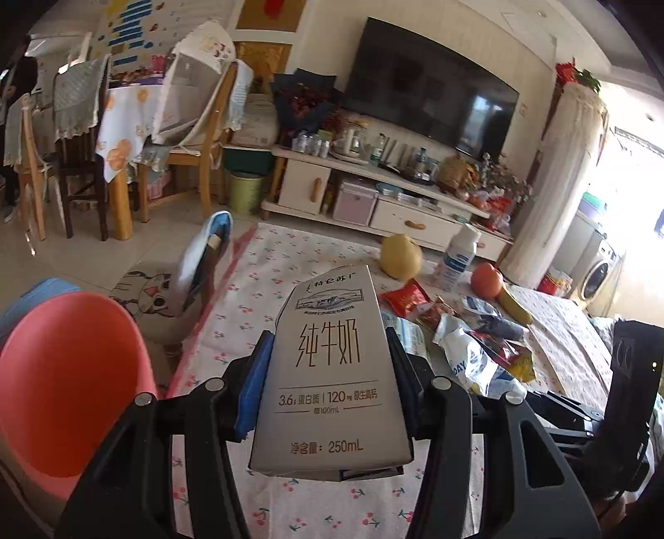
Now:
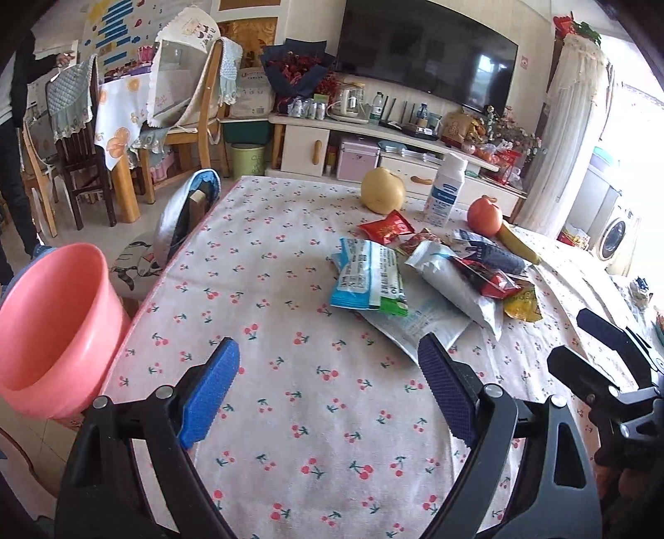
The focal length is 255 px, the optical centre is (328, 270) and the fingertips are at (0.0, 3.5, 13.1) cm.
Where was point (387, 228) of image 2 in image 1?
[408, 298]
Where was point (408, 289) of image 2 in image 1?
[434, 365]
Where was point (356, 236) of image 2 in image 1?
[380, 306]
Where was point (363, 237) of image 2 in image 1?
[387, 308]
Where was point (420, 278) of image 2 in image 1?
[443, 354]
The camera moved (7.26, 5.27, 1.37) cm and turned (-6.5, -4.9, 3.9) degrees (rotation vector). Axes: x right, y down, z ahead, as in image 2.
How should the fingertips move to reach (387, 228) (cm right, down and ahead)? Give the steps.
Same point in image 1: (408, 298)
Lens distortion: small
Without the rotation = (408, 298) rotated by (6.5, 4.9, -3.9) degrees = (433, 263)
Parallax in x = 433 - 387 = 46 px
Pixels from centre = 433 - 328 = 105 px
Depth = (focal length * move right - pixels from centre * move ahead) / parallax = (255 * 7.26 - 105 * 1.37) / 46 = (1851.3 - 143.85) / 46 = 1707.45 / 46 = 37.1 cm
Right of the camera ≈ 9.0 cm
Down from the camera ≈ -6.4 cm
From the fingertips = (right, down, depth) - fingertips = (9.0, -6.4, 37.1) - (0.0, 3.5, 13.1) = (9.0, -9.9, 24.0) cm
Between the fingers? no
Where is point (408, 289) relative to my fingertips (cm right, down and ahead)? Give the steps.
Same point in image 1: (434, 365)
Lens distortion: too large to triangulate
Depth ≈ 27.4 cm
Right of the camera ≈ 9.0 cm
Down from the camera ≈ 2.0 cm
From the fingertips = (right, down, depth) - fingertips = (9.0, 2.0, 27.4) - (0.0, 3.5, 13.1) = (9.0, -1.5, 14.3) cm
Between the fingers? no
